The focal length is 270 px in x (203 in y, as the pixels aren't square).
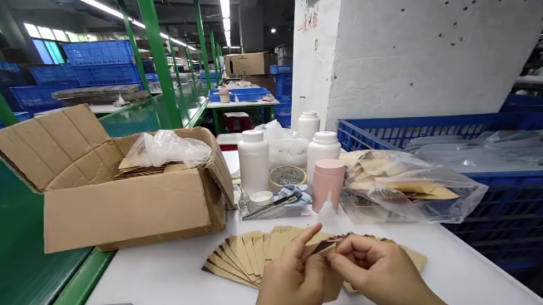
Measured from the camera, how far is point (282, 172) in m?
0.668

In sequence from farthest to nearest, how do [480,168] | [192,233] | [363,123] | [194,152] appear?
[363,123]
[480,168]
[194,152]
[192,233]

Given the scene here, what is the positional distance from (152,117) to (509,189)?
2913 millimetres

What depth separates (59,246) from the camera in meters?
0.303

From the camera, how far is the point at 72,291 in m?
0.328

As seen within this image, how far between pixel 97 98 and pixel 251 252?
8.273 ft

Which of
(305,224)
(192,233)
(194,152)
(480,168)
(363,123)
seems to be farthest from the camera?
(363,123)

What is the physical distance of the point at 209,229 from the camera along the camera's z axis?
16.99 inches

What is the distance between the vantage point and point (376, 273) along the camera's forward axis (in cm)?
23.3

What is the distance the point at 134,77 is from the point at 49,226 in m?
2.852

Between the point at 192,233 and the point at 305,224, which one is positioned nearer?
the point at 192,233

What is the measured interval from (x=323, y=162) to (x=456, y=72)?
93.4 centimetres

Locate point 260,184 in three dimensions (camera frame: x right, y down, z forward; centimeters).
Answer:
(-2.7, 9.9, 60.2)

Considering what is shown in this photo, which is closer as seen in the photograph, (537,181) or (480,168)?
(537,181)

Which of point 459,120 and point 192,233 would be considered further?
point 459,120

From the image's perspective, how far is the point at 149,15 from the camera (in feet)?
3.036

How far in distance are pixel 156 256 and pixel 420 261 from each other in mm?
419

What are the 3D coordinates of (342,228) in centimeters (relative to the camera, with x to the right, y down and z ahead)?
(12.9, 18.6, 47.5)

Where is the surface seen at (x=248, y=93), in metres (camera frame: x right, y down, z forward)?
(-0.214, -0.661, 2.463)

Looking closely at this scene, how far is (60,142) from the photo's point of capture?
46.7cm

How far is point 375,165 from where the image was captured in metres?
0.603

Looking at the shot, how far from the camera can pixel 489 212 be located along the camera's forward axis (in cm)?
64.7

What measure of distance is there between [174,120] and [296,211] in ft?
2.584
